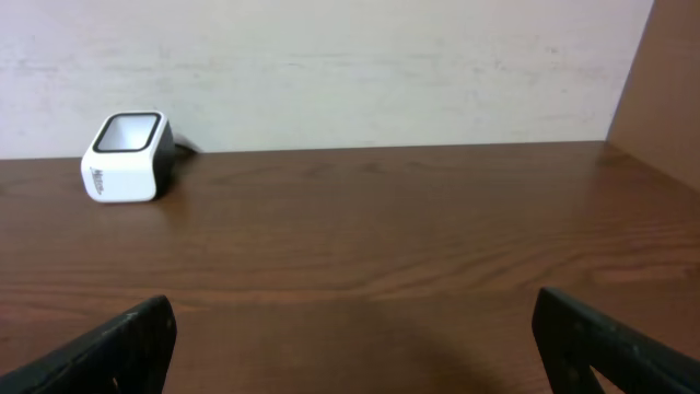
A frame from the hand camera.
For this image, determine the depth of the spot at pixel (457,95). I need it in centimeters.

56.9 cm.

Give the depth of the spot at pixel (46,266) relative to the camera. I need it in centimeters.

35.7 cm.

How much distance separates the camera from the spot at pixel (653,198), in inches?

17.9 in.

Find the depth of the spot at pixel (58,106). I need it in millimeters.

540 mm.

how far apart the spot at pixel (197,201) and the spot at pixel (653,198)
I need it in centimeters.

59.2 cm.

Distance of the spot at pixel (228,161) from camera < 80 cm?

Yes.

